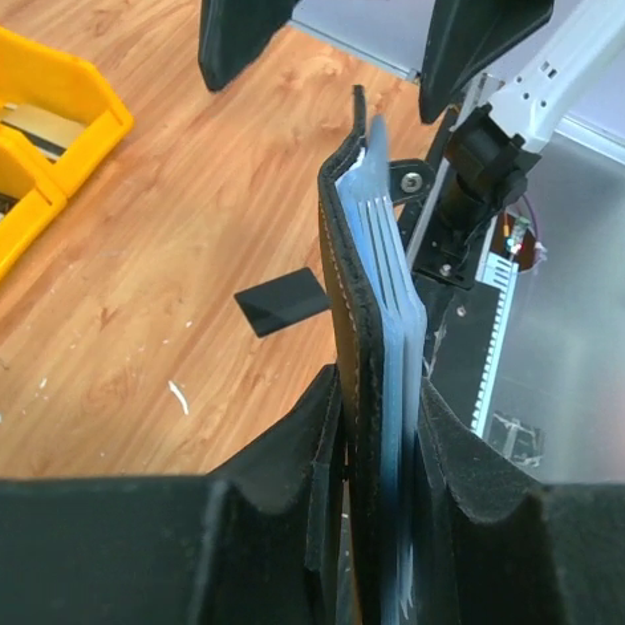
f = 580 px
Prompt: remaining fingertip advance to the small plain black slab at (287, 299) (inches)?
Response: 11.4

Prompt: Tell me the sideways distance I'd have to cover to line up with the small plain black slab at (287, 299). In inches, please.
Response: left: 4.0

